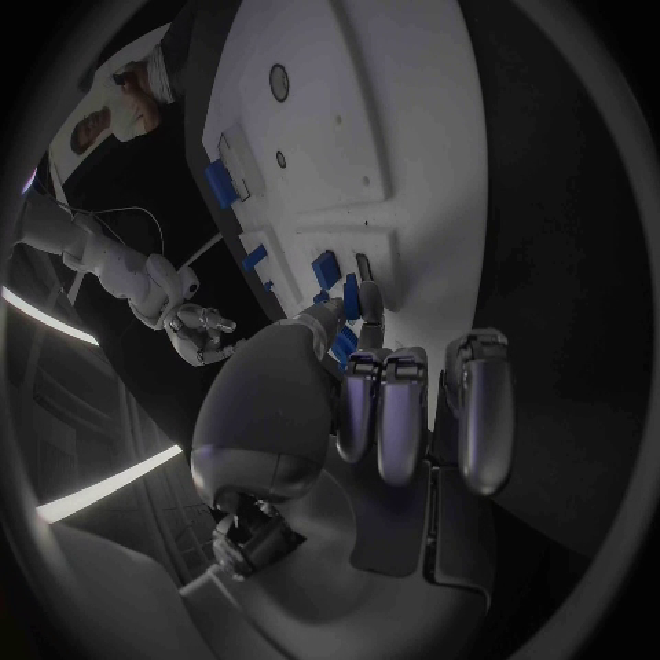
- please estimate depth for the spot at pixel (x=410, y=268)
Measure in cm.
- The spot at pixel (x=410, y=268) sits about 11.8 cm away.
- how far the spot at pixel (x=472, y=300) from the spot at pixel (x=176, y=318)
Measure in cm.
- About 45.4 cm.
- Range to the spot at pixel (x=354, y=176), in cm?
- Close to 9.6 cm.
- Which one is closer to the lens, the spot at pixel (x=277, y=160) or the spot at pixel (x=472, y=300), in this image?
- The spot at pixel (x=472, y=300), I think.
- How far from the camera would you say the spot at pixel (x=360, y=186) is, in cm?
- The spot at pixel (x=360, y=186) sits about 9.7 cm away.
- Let me know the depth of the spot at pixel (x=246, y=216). Measure in cm.
- Maybe 26.9 cm.
- How far is the spot at pixel (x=176, y=318) from me, looking through this camera, in cm?
- Roughly 30.2 cm from the viewpoint.
